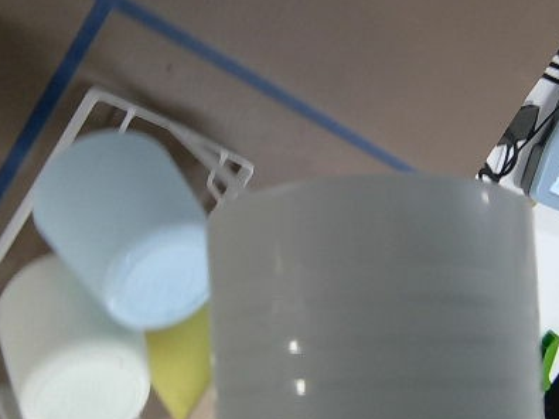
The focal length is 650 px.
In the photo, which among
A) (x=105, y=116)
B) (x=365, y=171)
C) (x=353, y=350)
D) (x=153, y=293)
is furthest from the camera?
(x=365, y=171)

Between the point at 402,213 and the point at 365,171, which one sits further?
the point at 365,171

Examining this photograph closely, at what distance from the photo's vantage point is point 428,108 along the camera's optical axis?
560mm

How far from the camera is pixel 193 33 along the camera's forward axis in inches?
16.54

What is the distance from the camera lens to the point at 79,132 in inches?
16.32

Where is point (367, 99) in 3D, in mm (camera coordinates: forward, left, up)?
(520, -71, 88)

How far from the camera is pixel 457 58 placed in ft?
1.799

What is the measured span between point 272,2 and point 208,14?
0.154 feet

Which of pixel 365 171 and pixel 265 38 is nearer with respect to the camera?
pixel 265 38

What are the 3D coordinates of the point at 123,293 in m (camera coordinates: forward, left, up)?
(0.293, 0.067, -0.036)

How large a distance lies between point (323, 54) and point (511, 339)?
398 mm

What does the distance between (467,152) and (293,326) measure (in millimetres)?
548

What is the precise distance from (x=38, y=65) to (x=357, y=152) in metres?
0.261

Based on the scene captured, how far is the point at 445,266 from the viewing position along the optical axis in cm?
9.8

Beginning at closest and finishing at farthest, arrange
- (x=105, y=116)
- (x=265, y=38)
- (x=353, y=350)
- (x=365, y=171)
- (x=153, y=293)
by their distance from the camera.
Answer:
(x=353, y=350) < (x=153, y=293) < (x=105, y=116) < (x=265, y=38) < (x=365, y=171)

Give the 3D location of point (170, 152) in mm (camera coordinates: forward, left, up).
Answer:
(453, 75, 40)

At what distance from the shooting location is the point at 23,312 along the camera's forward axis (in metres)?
0.329

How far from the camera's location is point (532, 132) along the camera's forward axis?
80.6cm

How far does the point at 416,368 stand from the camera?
96mm

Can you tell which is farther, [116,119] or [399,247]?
[116,119]

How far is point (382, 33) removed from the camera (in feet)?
1.627

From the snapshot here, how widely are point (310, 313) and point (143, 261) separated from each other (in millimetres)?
204
